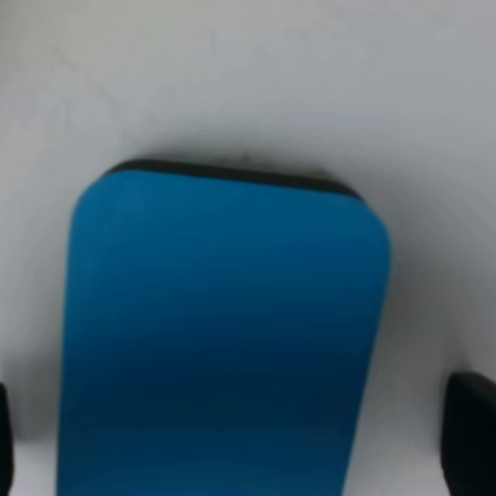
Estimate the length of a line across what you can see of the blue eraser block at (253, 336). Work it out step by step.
Physical size: about 5.7 cm
Edge pixels: (64, 326), (373, 343)
Apparent size = sqrt((373 - 64)^2 + (343 - 326)^2) = 309 px
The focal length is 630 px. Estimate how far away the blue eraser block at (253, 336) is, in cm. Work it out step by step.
Distance from the camera = focal length * physical size / apparent size = 630 * 5.7 / 309 = 11.6 cm
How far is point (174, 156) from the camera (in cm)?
12.5
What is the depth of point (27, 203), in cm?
12.7
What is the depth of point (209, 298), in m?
0.114
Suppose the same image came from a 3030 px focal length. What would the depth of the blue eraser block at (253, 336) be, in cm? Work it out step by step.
Distance from the camera = focal length * physical size / apparent size = 3030 * 5.7 / 309 = 55.9 cm
